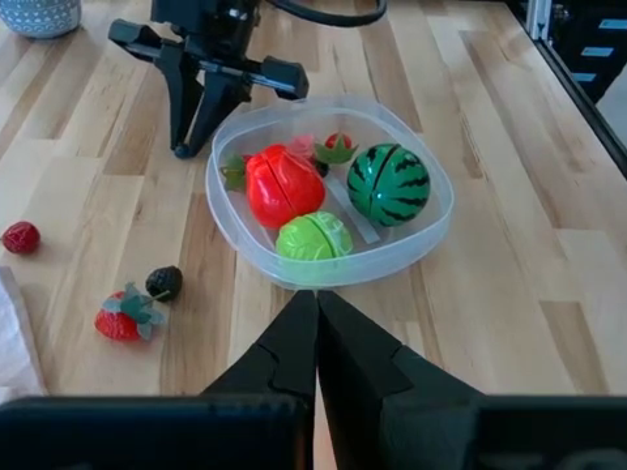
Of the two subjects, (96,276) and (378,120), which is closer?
(96,276)

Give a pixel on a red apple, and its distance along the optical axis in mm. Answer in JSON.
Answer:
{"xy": [284, 183], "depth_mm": 305}

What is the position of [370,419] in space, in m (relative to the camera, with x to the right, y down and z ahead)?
(0.008, 0.028, 0.063)

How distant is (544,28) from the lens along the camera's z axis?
23.60 inches

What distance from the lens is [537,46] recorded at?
0.579 metres

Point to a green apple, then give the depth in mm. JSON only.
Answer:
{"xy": [312, 238], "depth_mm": 283}

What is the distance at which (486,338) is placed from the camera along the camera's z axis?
0.989 ft

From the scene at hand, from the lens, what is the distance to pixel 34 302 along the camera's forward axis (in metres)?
0.284

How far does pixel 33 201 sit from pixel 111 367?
0.568 feet

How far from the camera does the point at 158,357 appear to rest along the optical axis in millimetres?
270

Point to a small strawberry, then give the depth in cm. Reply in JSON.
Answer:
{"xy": [336, 141], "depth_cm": 35.5}

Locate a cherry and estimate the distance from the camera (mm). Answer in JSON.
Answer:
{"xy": [18, 235], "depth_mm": 301}

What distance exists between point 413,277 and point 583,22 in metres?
0.611

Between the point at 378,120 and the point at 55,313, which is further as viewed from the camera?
the point at 378,120

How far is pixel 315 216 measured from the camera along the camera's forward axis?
0.297m

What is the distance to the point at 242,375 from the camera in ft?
0.205

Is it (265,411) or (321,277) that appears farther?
(321,277)

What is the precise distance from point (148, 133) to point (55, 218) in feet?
0.405

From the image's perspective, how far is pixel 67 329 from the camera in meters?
0.274

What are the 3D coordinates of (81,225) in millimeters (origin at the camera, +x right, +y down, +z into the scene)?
(-188, -8, 329)

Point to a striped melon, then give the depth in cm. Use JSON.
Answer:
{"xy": [388, 183], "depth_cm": 30.2}

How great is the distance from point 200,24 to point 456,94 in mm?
302
